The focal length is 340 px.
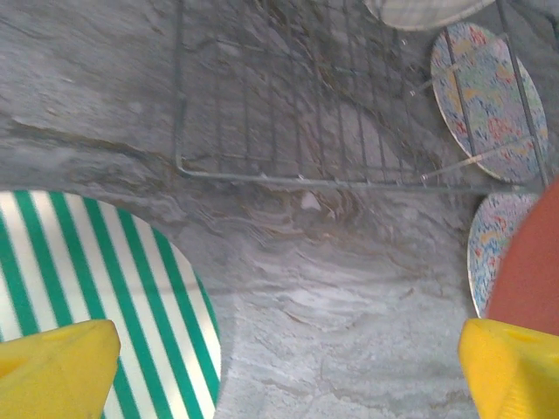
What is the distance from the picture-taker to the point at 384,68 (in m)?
0.435

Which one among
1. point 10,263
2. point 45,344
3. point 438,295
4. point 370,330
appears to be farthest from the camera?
point 438,295

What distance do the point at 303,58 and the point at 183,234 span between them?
0.775 feet

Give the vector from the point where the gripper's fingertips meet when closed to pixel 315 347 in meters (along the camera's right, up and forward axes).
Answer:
(0.028, -0.090, 0.218)

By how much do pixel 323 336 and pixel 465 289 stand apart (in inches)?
8.12

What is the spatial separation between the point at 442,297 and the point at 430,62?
1.055 feet

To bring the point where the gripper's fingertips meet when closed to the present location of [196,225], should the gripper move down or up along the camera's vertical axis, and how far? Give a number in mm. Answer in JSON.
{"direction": "up", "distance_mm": 22}

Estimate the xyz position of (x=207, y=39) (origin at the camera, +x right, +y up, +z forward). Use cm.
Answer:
(-7.5, 16.7, 33.3)

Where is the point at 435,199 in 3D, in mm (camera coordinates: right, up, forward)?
(187, 13, 420)

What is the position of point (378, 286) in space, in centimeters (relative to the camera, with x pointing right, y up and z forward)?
(9.8, -8.0, 35.5)

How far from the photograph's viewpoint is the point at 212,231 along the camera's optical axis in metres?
0.294

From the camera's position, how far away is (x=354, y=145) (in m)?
0.384

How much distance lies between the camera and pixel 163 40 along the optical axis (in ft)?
1.029

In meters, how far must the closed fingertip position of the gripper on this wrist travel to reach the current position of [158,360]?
0.199

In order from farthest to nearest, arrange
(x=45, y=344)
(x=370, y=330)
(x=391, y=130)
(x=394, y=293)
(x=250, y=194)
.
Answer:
(x=391, y=130)
(x=394, y=293)
(x=370, y=330)
(x=250, y=194)
(x=45, y=344)

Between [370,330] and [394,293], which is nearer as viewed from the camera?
[370,330]

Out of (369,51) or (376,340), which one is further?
(369,51)

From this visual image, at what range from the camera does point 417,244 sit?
0.391 m

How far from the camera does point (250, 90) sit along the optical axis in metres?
0.342

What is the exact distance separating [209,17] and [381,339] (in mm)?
366

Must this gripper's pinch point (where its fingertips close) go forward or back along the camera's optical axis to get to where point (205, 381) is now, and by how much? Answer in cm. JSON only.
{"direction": "forward", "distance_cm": 16.7}

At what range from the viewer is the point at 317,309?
1.049 feet

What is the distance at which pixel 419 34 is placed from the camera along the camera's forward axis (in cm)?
48.2

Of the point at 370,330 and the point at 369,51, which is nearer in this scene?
the point at 370,330

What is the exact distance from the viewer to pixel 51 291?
23.3 cm

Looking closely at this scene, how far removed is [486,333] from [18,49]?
1.134ft

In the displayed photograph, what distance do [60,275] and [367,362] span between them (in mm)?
274
